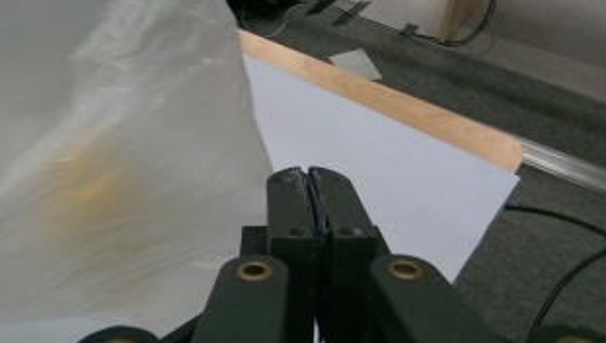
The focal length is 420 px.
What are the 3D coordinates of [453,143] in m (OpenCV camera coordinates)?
(0.152, -0.028, 0.441)

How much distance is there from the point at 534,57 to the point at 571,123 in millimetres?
333

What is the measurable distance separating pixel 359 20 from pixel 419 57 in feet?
1.091

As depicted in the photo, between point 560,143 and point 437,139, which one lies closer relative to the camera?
point 437,139

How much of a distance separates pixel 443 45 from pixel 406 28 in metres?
0.172

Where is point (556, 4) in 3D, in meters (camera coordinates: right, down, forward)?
(1.004, -0.660, 1.765)

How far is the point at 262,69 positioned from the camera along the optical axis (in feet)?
1.666

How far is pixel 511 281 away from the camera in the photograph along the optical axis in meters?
1.065

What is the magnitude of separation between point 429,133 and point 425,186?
8.6 cm

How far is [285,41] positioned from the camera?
1.713 meters

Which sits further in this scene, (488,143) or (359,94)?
(359,94)

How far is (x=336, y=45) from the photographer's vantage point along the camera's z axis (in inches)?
65.67

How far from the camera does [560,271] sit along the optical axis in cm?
107.7

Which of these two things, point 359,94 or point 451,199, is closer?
point 451,199

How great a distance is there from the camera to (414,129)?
455mm

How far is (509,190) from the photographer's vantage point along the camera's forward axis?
0.377m

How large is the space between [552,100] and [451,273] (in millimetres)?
1322

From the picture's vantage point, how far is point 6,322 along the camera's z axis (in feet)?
1.034

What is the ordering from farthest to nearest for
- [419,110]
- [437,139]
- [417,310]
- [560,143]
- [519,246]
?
[560,143] > [519,246] > [419,110] > [437,139] > [417,310]

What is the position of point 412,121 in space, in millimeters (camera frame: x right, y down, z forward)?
(116, -53, 463)

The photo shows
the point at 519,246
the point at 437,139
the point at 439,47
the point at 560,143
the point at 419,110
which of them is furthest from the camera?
the point at 439,47

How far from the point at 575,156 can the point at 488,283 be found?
497mm

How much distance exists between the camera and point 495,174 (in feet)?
1.282
